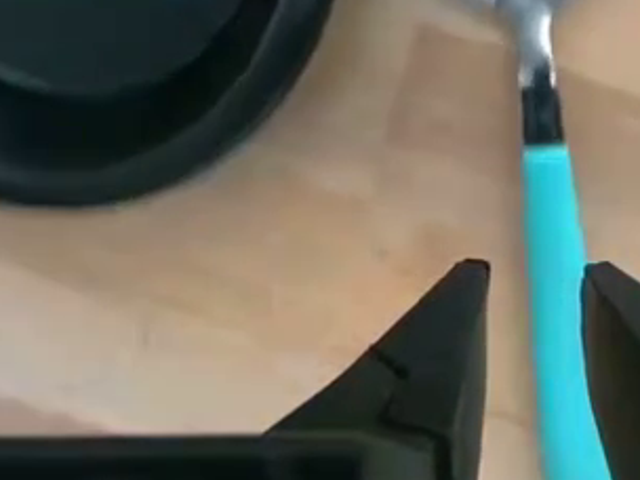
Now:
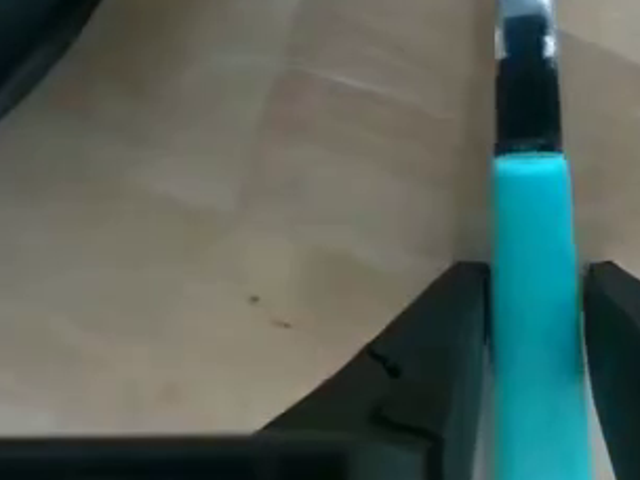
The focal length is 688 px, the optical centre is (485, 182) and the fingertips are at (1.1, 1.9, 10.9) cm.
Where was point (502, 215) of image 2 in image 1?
[528, 189]
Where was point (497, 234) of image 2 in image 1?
[527, 203]
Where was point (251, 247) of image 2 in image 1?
[379, 219]
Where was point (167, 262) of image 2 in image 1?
[328, 231]
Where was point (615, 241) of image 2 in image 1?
[615, 210]
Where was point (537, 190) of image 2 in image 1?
[550, 169]
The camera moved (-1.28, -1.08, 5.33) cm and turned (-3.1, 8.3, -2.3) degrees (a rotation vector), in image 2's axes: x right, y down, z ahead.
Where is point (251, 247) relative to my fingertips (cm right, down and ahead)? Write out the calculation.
Same point in image 1: (379, 219)
Lens distortion: small
With the camera's turn undone = (379, 219) rotated by (3.1, -8.3, 2.3) degrees = (273, 176)
Parallax in y = 176 − 247 = -71 px
Pixels from centre = 176 − 182 = -6 px
Depth = (focal length × move down − pixels from centre × move ahead) ÷ parallax = (688 × (-1.08) − (-6) × 5.33) ÷ (-71) = (-743.04 − (-31.98)) ÷ (-71) = -711.06 ÷ (-71) = 10.0 cm
Right of the camera = (x − centre x) × depth ÷ focal length = (251 − 485) × 10.0 ÷ 688 = -3.4 cm
Down from the camera = (y − centre y) × depth ÷ focal length = (247 − 182) × 10.0 ÷ 688 = 0.9 cm
From the fingertips = (right, down, depth) − fingertips = (-3.4, 0.9, 10.0) − (1.1, 1.9, 10.9) = (-4.5, -1.0, -0.9) cm
Would the fingertips close on that exact spot? maybe
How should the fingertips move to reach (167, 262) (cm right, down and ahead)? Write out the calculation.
Same point in image 1: (328, 231)
Lens distortion: small
With the camera's turn undone = (328, 231) rotated by (3.1, -8.3, 2.3) degrees = (218, 186)
Parallax in y = 186 − 262 = -76 px
Pixels from centre = 186 − 182 = 4 px
Depth = (focal length × move down − pixels from centre × move ahead) ÷ parallax = (688 × (-1.08) − 4 × 5.33) ÷ (-76) = (-743.04 − 21.32) ÷ (-76) = -764.36 ÷ (-76) = 10.1 cm
Right of the camera = (x − centre x) × depth ÷ focal length = (167 − 485) × 10.1 ÷ 688 = -4.7 cm
Down from the camera = (y − centre y) × depth ÷ focal length = (262 − 182) × 10.1 ÷ 688 = 1.2 cm
From the fingertips = (right, down, depth) − fingertips = (-4.7, 1.2, 10.1) − (1.1, 1.9, 10.9) = (-5.8, -0.7, -0.8) cm
Would the fingertips close on that exact spot? no
